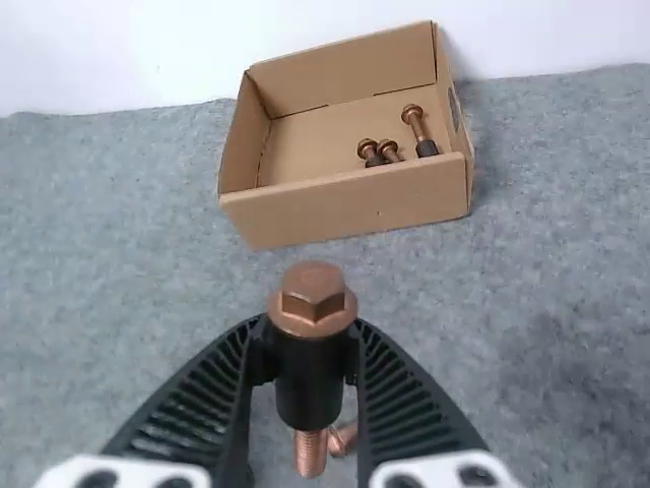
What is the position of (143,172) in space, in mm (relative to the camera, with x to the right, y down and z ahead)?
(-210, -79, 505)

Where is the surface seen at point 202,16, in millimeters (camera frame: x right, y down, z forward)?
(-136, -234, 473)

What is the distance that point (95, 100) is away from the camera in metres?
0.605

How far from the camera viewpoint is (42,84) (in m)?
0.603

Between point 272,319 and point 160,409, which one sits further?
point 272,319

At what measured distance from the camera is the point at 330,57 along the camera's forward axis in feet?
1.470

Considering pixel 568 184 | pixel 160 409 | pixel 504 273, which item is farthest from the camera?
pixel 568 184

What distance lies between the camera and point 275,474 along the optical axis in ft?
0.943

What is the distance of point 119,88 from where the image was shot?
57.9 centimetres

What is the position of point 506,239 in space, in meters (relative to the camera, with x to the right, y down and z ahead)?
(0.128, -0.004, 0.343)

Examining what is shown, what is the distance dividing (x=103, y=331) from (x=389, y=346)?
0.348 metres

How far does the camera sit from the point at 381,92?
0.476m

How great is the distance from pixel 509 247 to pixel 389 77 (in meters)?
0.223

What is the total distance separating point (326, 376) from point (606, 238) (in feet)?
0.921

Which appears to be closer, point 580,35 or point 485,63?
point 580,35

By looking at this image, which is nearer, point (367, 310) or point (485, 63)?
point (367, 310)

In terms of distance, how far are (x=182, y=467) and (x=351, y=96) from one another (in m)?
0.450

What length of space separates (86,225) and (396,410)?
0.470m

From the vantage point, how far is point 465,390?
0.287 m

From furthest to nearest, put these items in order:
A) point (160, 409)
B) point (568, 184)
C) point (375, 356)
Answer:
point (568, 184), point (375, 356), point (160, 409)

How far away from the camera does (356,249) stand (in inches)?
14.64

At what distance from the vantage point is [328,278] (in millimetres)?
114

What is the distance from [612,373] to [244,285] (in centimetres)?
26.6
